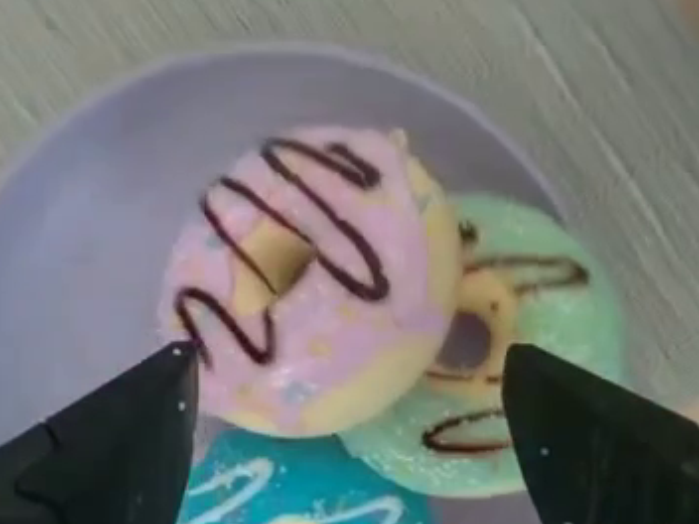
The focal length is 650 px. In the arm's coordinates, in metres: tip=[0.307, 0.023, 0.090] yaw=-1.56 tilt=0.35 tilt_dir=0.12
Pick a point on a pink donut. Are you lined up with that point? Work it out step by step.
Pink donut: pixel (310, 278)
Where the gripper would land: (352, 361)
Offset right in the image ≈ -0.010 m
Offset up in the image ≈ 0.018 m
Image right, in the arm's axes = (cos(yaw), sin(yaw)) = (cos(-1.56), sin(-1.56)) = (0.011, -1.000)
Image up, in the arm's axes = (-sin(yaw), cos(yaw)) = (1.000, 0.011)
Move = offset right × image right + offset up × image up = -0.010 × (0.011, -1.000) + 0.018 × (1.000, 0.011) = (0.018, 0.010) m
Target = tip + move = (0.307, 0.023) + (0.018, 0.010) = (0.325, 0.033) m
Length of the move = √(0.018² + 0.010²) = 0.021 m
Lined up (within 0.02 m)? 0.021 ≥ 0.02, so no
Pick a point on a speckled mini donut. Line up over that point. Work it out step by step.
Speckled mini donut: pixel (535, 292)
Where the gripper would land: (352, 361)
Offset right in the image ≈ 0.047 m
Offset up in the image ≈ 0.014 m
Image right, in the arm's axes = (cos(yaw), sin(yaw)) = (cos(-1.56), sin(-1.56)) = (0.011, -1.000)
Image up, in the arm's axes = (-sin(yaw), cos(yaw)) = (1.000, 0.011)
Move = offset right × image right + offset up × image up = 0.047 × (0.011, -1.000) + 0.014 × (1.000, 0.011) = (0.015, -0.047) m
Target = tip + move = (0.307, 0.023) + (0.015, -0.047) = (0.322, -0.024) m
Length of the move = √(0.015² + (-0.047)²) = 0.049 m
Lined up before the move (within 0.02 m)? 0.049 ≥ 0.02, so no
